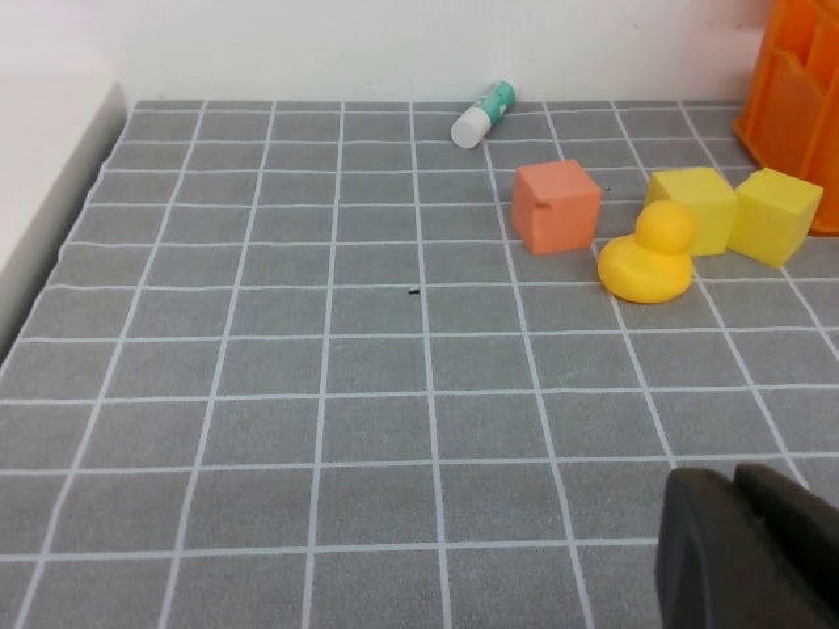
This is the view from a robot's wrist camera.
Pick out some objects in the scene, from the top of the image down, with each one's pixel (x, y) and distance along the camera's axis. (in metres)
- white and teal tube: [481, 117]; 0.582 m
- orange plastic container: [789, 121]; 0.519 m
- yellow cube: [707, 194]; 0.449 m
- orange cube: [555, 205]; 0.451 m
- yellow cube: [776, 211]; 0.440 m
- yellow rubber duck: [653, 264]; 0.423 m

